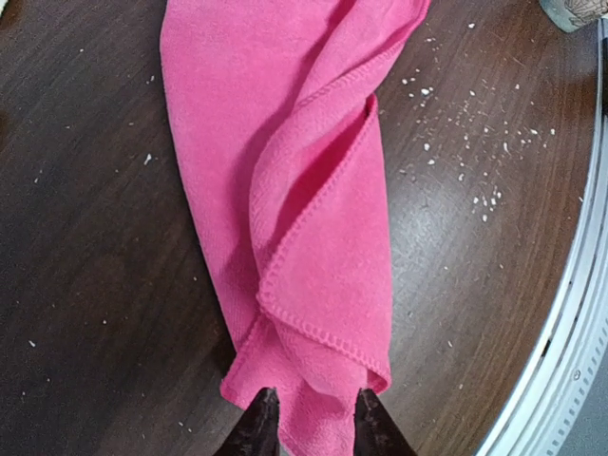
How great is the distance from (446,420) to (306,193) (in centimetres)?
16.9

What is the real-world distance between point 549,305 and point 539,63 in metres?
0.227

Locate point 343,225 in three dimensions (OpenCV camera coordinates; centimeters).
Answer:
(1.4, -0.5, 14.0)

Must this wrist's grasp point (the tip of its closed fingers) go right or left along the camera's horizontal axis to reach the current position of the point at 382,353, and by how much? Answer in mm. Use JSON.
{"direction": "right", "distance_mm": 31}

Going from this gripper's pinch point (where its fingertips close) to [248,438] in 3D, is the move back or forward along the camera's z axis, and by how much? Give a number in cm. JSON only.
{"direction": "back", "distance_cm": 2.9}

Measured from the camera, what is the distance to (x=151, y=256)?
141 millimetres

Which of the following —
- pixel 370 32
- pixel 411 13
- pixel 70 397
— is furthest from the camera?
pixel 411 13

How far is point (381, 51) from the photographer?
0.522 feet

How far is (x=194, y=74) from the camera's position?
140 millimetres

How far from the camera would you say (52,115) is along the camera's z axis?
13.0 centimetres

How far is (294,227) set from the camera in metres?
0.126

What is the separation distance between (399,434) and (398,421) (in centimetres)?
12.3

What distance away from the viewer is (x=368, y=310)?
0.136 metres

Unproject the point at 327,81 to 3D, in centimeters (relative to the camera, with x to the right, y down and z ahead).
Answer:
(0.8, -7.8, 14.7)

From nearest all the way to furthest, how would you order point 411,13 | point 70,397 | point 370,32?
1. point 70,397
2. point 370,32
3. point 411,13

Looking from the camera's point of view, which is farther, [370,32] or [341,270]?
[370,32]

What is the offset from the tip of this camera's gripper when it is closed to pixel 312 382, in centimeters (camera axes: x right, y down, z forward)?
(-0.1, 0.9, 3.5)

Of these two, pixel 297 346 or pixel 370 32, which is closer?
pixel 297 346

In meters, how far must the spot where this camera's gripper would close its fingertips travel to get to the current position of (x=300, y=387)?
0.047

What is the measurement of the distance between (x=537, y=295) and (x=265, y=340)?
7.91 inches

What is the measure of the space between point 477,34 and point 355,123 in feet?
0.554

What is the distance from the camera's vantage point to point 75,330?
0.421 ft

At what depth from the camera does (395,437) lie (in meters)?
0.064

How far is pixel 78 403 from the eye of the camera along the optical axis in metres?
0.124

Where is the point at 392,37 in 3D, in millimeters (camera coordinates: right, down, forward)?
(50, -124, 168)

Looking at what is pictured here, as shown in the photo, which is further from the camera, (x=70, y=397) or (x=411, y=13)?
(x=411, y=13)

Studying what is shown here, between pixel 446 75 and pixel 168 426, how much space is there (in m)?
0.277
